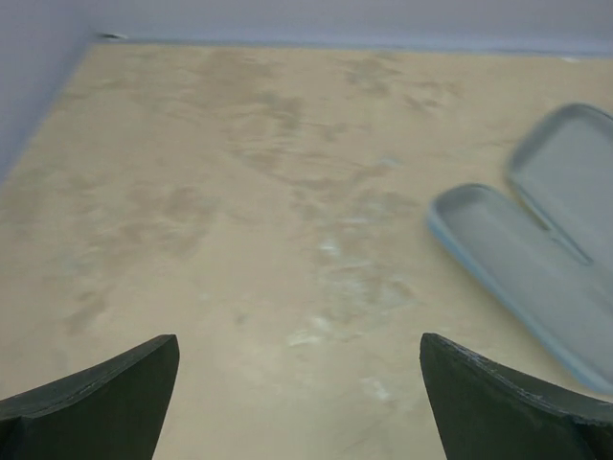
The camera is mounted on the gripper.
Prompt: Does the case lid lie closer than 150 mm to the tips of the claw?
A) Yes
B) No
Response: B) No

